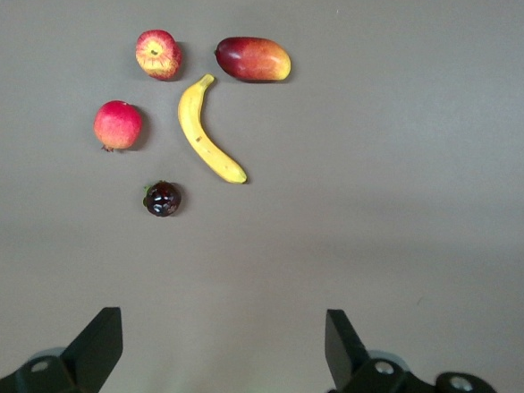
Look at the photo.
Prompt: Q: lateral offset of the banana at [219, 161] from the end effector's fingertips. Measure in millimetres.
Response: 33 mm to the left

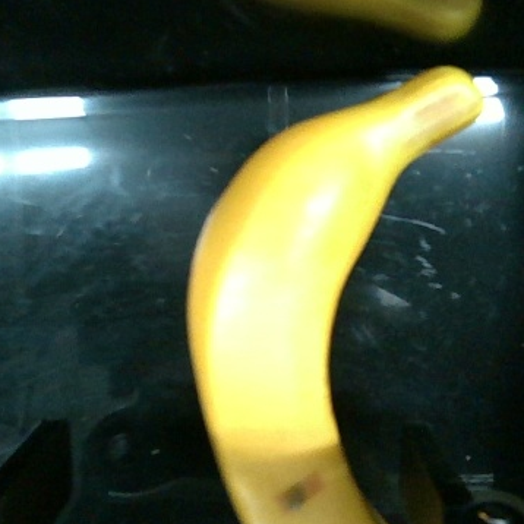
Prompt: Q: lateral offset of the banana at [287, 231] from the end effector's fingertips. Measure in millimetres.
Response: 14 mm to the right

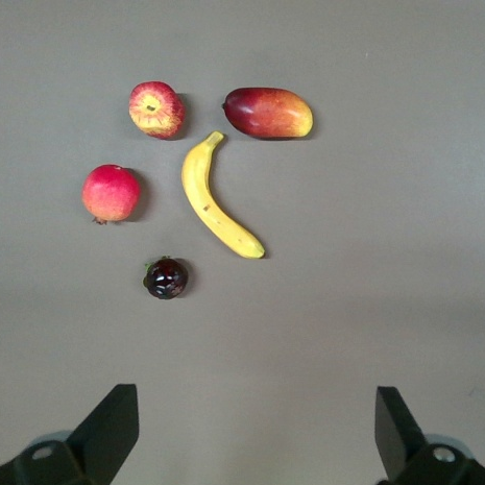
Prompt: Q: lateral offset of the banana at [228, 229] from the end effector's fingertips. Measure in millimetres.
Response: 65 mm to the left

